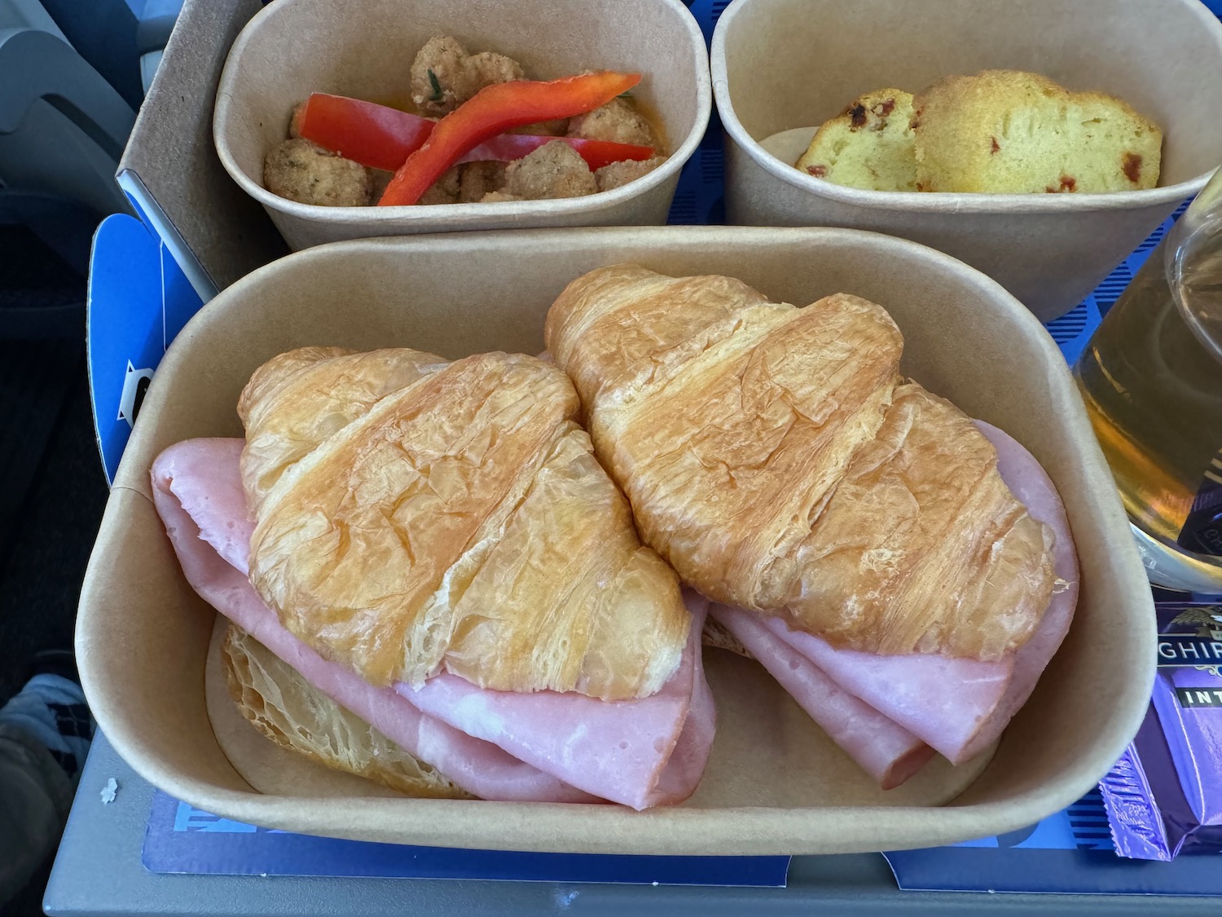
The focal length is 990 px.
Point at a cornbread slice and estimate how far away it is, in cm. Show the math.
Pixel: (1030, 138)
Opposite edges: (913, 126), (1160, 148)
Apparent size = √((1160 − 913)² + (148 − 126)²) = 248 px
Actual size ≈ 5.1 cm
Depth = focal length × actual size / apparent size = 990 × 5.1 / 248 = 20.4 cm
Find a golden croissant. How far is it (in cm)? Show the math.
Pixel: (802, 462)
Opposite edges: (560, 297), (1036, 623)
Apparent size = √((1036 − 560)² + (623 − 297)²) = 577 px
Actual size ≈ 9.3 cm
Depth = focal length × actual size / apparent size = 990 × 9.3 / 577 = 16.0 cm
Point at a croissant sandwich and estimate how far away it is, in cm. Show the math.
Pixel: (440, 582)
Opposite edges: (191, 440), (704, 763)
Apparent size = √((704 − 191)² + (763 − 440)²) = 606 px
Actual size ≈ 9.7 cm
Depth = focal length × actual size / apparent size = 990 × 9.7 / 606 = 15.8 cm
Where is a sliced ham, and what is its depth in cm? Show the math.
Pixel: (451, 703)
Opposite edges: (158, 508), (686, 796)
Apparent size = √((686 − 158)² + (796 − 508)²) = 601 px
Actual size ≈ 9.8 cm
Depth = focal length × actual size / apparent size = 990 × 9.8 / 601 = 16.1 cm
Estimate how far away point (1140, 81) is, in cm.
22.4
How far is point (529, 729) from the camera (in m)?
0.153
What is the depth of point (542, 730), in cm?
15.3
